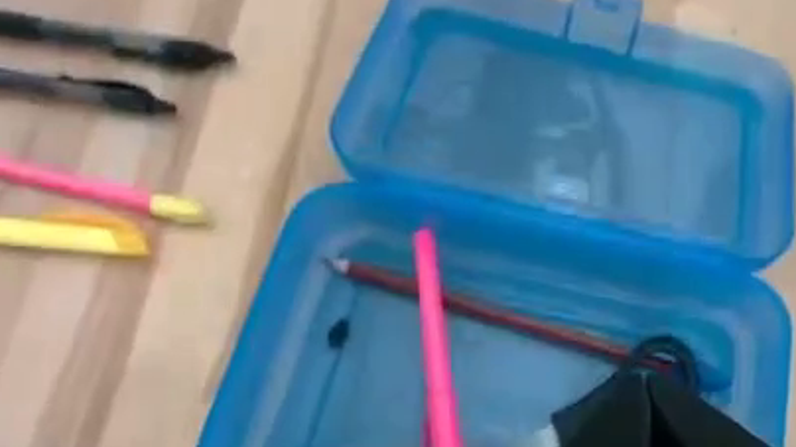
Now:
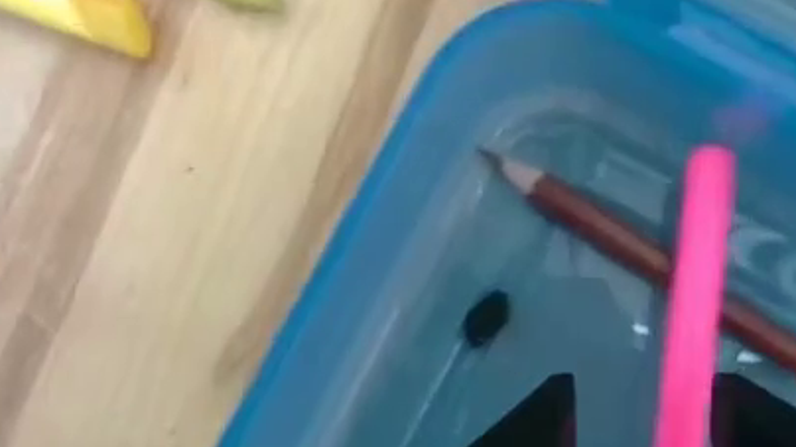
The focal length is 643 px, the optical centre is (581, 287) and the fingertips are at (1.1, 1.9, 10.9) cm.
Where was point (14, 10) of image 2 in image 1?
[79, 250]
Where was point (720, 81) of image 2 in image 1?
[413, 201]
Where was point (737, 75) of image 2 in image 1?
[422, 200]
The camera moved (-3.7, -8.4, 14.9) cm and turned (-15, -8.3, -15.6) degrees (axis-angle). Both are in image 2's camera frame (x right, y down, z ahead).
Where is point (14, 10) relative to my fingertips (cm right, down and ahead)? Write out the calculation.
Same point in image 1: (79, 250)
Lens distortion: small
Without the rotation = (79, 250) rotated by (15, 8.3, 15.6) degrees = (233, -34)
Disparity in x = 233 - 14 = 219 px
Pixels from centre = 233 - 581 = -348 px
Depth = (focal length * move right - pixels from centre * move ahead) / disparity = (643 * (-3.7) - (-348) * 14.9) / 219 = (-2379.1 - (-5185.2)) / 219 = 2806.1 / 219 = 12.8 cm
Right of the camera = (x - centre x) * depth / focal length = (14 - 581) * 12.8 / 643 = -11.3 cm
Down from the camera = (y - centre y) * depth / focal length = (10 - 287) * 12.8 / 643 = -5.5 cm
From the fingertips = (right, down, depth) - fingertips = (-11.3, -5.5, 12.8) - (1.1, 1.9, 10.9) = (-12.4, -7.4, 1.9) cm
Between the fingers? no
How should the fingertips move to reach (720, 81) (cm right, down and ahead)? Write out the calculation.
Same point in image 1: (413, 201)
Lens distortion: small
Without the rotation = (413, 201) rotated by (15, 8.3, 15.6) degrees = (554, -8)
Disparity in x = 554 - 720 = -166 px
Pixels from centre = 554 - 581 = -27 px
Depth = (focal length * move right - pixels from centre * move ahead) / disparity = (643 * (-3.7) - (-27) * 14.9) / (-166) = (-2379.1 - (-402.3)) / (-166) = -1976.8 / (-166) = 11.9 cm
Right of the camera = (x - centre x) * depth / focal length = (720 - 581) * 11.9 / 643 = 2.6 cm
Down from the camera = (y - centre y) * depth / focal length = (81 - 287) * 11.9 / 643 = -3.8 cm
From the fingertips = (right, down, depth) - fingertips = (2.6, -3.8, 11.9) - (1.1, 1.9, 10.9) = (1.5, -5.7, 1.0) cm
Between the fingers? no
